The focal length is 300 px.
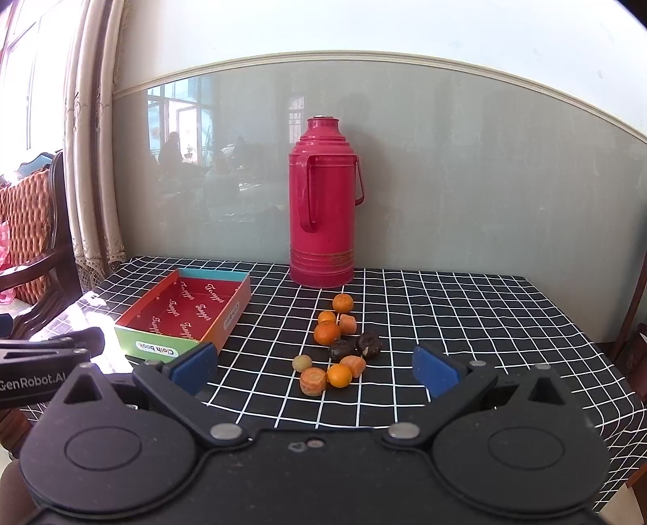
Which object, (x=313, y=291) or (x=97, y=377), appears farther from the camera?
(x=313, y=291)

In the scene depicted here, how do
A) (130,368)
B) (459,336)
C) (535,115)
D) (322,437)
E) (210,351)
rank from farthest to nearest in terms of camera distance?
(535,115), (459,336), (130,368), (210,351), (322,437)

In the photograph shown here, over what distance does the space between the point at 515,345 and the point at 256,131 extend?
2.443 feet

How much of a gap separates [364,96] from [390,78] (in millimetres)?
83

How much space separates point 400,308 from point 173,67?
2.883ft

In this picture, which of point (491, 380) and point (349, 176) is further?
point (349, 176)

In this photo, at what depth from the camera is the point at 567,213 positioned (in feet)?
2.065

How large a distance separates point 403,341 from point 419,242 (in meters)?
0.345

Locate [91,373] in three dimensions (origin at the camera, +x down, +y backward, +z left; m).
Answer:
(0.030, -0.068, 0.068)

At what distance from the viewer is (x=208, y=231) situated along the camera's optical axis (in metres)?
0.804

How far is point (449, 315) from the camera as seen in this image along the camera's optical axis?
545 millimetres

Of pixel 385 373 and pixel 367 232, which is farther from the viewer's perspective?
pixel 367 232

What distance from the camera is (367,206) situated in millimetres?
722

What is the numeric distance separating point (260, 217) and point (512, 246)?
27.14 inches

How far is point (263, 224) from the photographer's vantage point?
0.776 m

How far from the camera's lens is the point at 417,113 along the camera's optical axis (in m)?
0.619

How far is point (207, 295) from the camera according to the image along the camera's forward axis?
1.987 ft

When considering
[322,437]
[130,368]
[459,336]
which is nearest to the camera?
[322,437]

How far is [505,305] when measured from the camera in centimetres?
56.8

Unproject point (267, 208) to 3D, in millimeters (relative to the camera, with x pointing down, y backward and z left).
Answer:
(-170, -760, 126)

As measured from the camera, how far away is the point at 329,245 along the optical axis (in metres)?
0.627

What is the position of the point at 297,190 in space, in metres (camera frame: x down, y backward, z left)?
(-0.167, -0.588, 0.039)

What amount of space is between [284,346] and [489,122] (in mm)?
704
